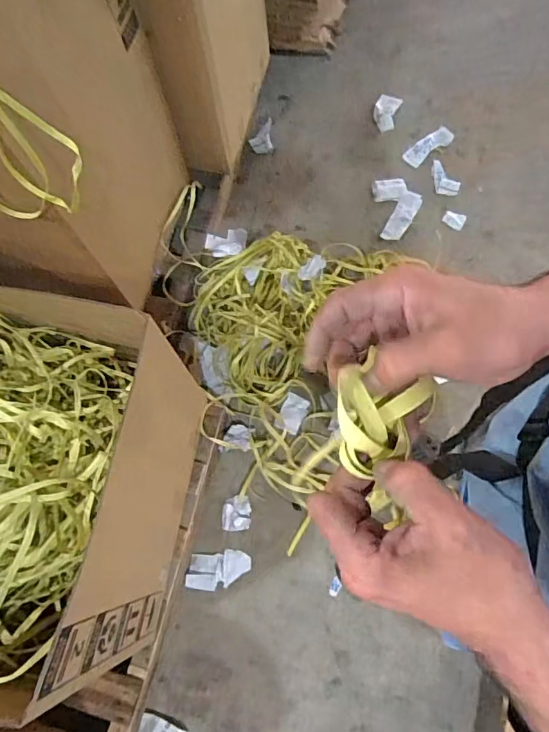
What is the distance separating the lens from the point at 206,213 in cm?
158.1

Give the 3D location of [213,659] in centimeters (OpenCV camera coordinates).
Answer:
(-15.8, 75.5, 124.7)

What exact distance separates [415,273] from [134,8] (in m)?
1.153

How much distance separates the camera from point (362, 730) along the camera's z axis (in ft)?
3.789

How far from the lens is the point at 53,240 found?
1.096m

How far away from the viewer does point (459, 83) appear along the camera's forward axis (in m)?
1.897

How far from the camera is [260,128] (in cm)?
188.5

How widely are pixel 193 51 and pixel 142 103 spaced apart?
0.247m

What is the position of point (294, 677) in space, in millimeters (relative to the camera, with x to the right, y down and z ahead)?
(51, 786, 1225)

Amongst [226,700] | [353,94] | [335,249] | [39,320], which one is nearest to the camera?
[39,320]

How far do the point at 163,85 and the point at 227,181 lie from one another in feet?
1.355

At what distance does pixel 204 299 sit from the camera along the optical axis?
1485 mm

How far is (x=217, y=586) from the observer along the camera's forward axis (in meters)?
1.283

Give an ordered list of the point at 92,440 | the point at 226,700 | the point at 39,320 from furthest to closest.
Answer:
the point at 226,700 > the point at 39,320 > the point at 92,440

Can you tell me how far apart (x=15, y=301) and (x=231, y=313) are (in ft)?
2.144

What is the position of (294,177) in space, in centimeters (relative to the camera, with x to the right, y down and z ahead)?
(7.1, -67.8, 174.2)

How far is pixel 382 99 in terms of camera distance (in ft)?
5.973

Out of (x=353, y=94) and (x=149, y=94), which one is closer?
(x=149, y=94)

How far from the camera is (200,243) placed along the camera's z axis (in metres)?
1.532

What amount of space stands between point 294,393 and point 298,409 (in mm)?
49

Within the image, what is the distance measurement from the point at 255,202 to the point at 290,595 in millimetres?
1240

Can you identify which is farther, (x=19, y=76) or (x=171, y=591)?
(x=171, y=591)
